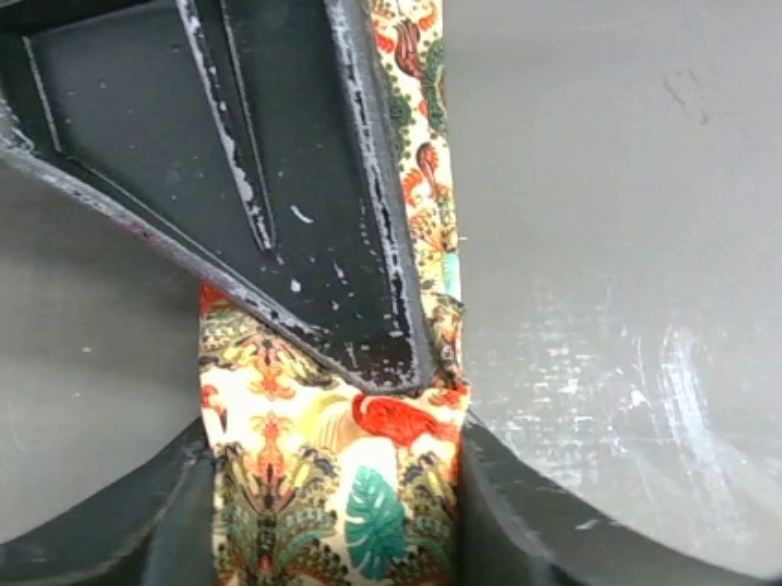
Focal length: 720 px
Input: how much distance between gripper fingers and the fabric seen at 334,511
[cm] Leave out the unit.
Output: 3.2
